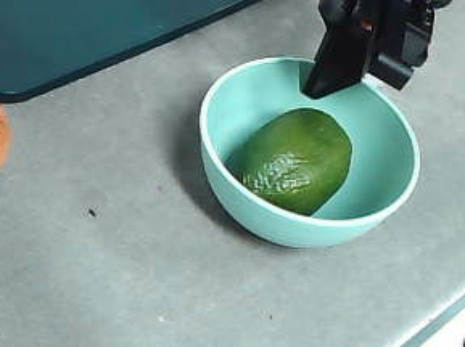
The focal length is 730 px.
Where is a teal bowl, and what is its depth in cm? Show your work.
Pixel: (258, 90)
Edges: (201, 152), (417, 152)
Size in pixels = 417 - 201 = 216 px
True size ≈ 11.9 cm
Depth = focal length × true size / size in pixels = 730 × 11.9 / 216 = 40.2 cm
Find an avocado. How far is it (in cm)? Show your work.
Pixel: (295, 163)
Edges: (264, 127), (331, 195)
Size in pixels = √((331 - 264)² + (195 - 127)²) = 95 px
True size ≈ 5.2 cm
Depth = focal length × true size / size in pixels = 730 × 5.2 / 95 = 40.0 cm
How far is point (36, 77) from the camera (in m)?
0.44
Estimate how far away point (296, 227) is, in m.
0.36
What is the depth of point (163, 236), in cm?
40.5
